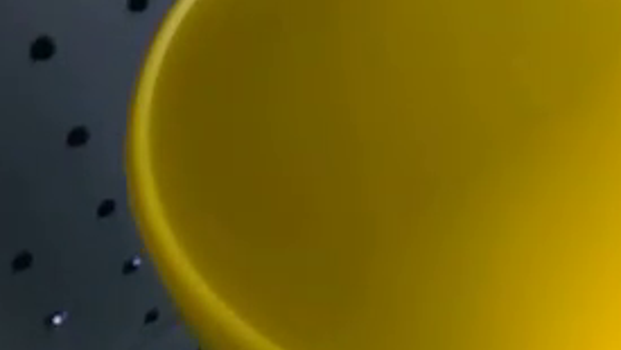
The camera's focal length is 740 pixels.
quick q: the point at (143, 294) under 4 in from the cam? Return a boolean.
false
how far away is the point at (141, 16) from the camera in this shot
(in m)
It's about 0.194 m away.
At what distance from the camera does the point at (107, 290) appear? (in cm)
About 22.8 cm.
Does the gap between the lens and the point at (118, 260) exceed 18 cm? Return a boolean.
true
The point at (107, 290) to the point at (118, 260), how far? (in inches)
Approximately 0.4 in.
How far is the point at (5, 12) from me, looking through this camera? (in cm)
That's 17.3 cm.
